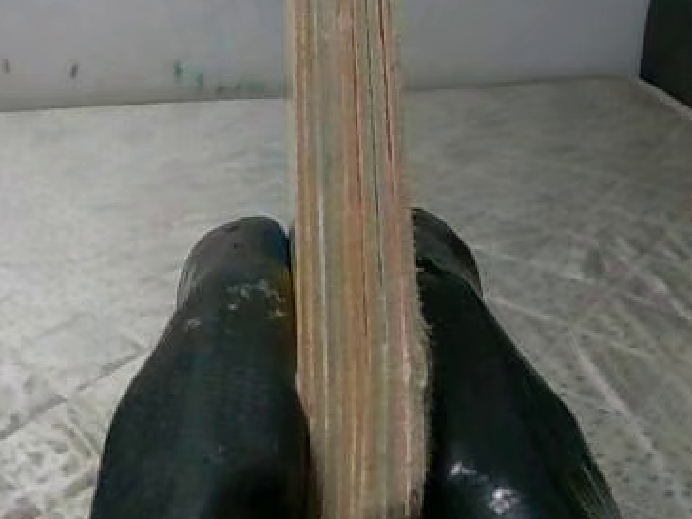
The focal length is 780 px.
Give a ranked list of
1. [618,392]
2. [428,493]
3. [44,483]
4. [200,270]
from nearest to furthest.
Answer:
[428,493] < [200,270] < [44,483] < [618,392]

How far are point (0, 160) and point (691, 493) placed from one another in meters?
0.99

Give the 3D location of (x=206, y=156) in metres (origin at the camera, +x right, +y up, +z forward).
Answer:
(-0.211, 0.154, 1.139)

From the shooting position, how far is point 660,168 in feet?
3.63

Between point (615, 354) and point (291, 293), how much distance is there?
2.428ft

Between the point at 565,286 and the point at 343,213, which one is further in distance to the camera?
the point at 565,286

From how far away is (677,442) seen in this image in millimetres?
667

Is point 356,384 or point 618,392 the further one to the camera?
point 618,392

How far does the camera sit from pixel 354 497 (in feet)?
0.21

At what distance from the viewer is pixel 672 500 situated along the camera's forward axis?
61.5 cm

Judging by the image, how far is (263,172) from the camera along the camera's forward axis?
3.603 ft

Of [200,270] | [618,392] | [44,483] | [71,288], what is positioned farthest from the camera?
[71,288]

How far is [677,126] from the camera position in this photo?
48.72 inches

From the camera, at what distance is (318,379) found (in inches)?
2.58

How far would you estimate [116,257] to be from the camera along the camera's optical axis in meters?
0.90

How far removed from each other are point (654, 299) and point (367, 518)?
33.16 inches

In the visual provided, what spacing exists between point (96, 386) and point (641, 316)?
54.1 centimetres

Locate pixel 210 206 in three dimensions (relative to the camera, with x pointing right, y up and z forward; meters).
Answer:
(-0.180, 0.070, 1.005)

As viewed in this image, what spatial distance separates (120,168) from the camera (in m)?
1.11

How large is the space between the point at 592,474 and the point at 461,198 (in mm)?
982

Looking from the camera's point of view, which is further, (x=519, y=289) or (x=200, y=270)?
(x=519, y=289)

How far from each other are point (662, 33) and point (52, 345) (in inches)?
44.16

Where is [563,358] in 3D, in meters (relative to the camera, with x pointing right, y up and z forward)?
(0.201, -0.091, 0.756)
